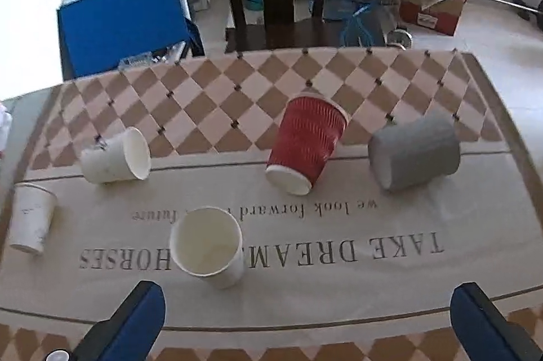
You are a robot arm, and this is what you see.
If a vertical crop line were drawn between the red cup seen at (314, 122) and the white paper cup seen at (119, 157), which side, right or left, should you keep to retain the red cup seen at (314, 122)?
right
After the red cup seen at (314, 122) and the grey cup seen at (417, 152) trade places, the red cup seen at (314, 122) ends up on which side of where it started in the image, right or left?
right
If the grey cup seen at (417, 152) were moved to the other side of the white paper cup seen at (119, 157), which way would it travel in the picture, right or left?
left
